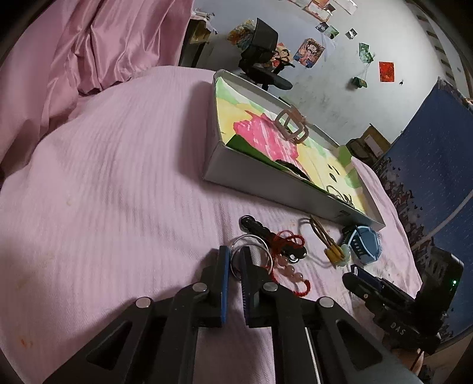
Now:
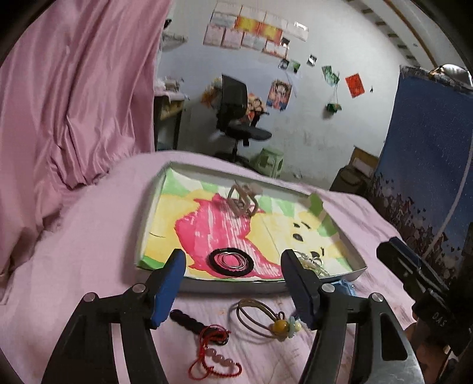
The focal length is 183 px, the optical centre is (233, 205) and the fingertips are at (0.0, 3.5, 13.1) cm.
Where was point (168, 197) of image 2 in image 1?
[221, 101]
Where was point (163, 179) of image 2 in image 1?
[216, 84]
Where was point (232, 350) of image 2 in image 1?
[304, 267]
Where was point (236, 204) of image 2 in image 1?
[284, 128]
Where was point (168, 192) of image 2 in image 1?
[219, 96]
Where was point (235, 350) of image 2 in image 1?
[306, 266]
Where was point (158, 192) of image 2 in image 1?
[215, 93]
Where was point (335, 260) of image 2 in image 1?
[359, 209]
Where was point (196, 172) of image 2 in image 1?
[245, 89]
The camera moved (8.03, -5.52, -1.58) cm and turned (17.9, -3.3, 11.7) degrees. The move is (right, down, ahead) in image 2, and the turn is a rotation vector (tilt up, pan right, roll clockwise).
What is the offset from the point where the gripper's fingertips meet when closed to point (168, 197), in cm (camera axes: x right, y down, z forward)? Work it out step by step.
In image 1: (221, 101)
Lens distortion: large, but it has little effect on this depth
Corrected for the turn = (221, 101) rotated by (-17.9, 3.3, -11.7) degrees = (219, 170)
Shift in x = 219 − 168 = 51 px
Pixels from centre = 219 − 233 = -14 px
Depth = (focal length × move right − pixels from centre × move ahead) / shift = (183 × 8.03 − (-14) × (-1.58)) / 51 = (1469.49 − 22.12) / 51 = 1447.37 / 51 = 28.4 cm
Right of the camera ≈ -10.7 cm
Down from the camera ≈ -1.3 cm
Offset = (right, down, depth) − fingertips = (-10.7, -1.3, 28.4) − (0.0, 3.5, 13.1) = (-10.7, -4.8, 15.3) cm
Is that point where the fingertips would close? no
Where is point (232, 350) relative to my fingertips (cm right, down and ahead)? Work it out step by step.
In image 1: (304, 267)
Lens distortion: too large to triangulate
Depth by eye ≈ 12.2 cm
Right of the camera ≈ -0.1 cm
Down from the camera ≈ 12.7 cm
Offset = (right, down, depth) − fingertips = (-0.1, 12.7, 12.2) − (0.0, 3.5, 13.1) = (-0.1, 9.2, -0.9) cm
Is that point where the fingertips would close? no
